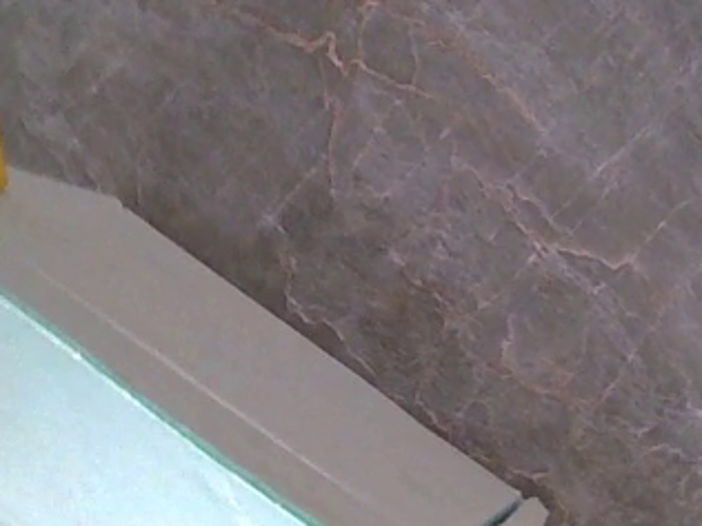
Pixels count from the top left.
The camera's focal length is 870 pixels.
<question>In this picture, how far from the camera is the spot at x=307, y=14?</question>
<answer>It's 260mm away.</answer>
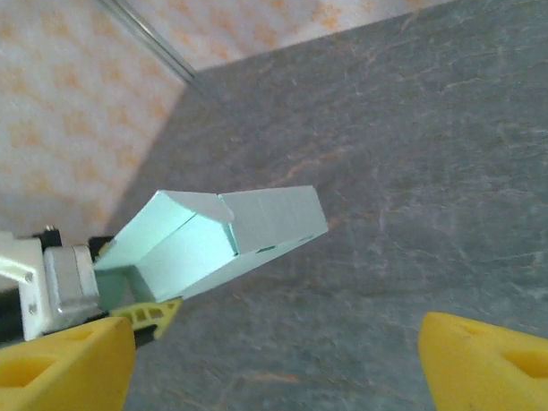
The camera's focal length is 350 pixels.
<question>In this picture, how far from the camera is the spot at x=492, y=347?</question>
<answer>It's 71mm away.</answer>
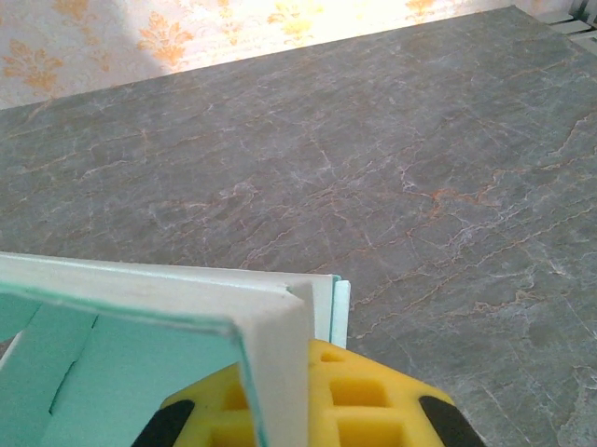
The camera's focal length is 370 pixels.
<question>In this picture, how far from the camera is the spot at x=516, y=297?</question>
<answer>It's 194mm away.</answer>
